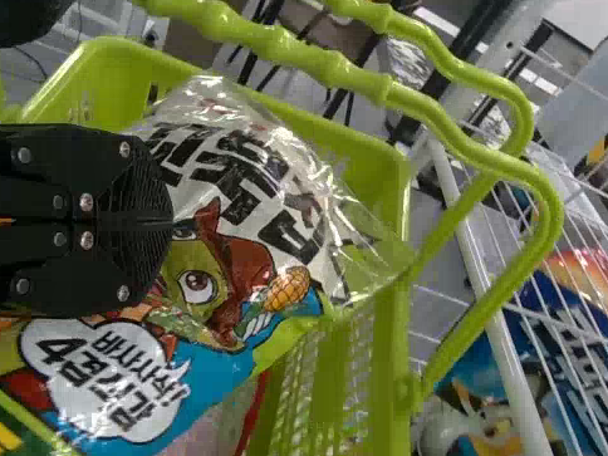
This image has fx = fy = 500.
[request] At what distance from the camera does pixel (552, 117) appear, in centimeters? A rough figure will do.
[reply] 243
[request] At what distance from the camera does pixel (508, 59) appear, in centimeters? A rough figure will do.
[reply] 37
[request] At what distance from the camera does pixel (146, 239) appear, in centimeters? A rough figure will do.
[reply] 16
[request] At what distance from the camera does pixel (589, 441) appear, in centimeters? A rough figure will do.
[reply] 34
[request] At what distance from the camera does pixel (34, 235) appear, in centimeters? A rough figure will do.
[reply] 12
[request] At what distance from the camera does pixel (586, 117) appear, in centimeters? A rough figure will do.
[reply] 221
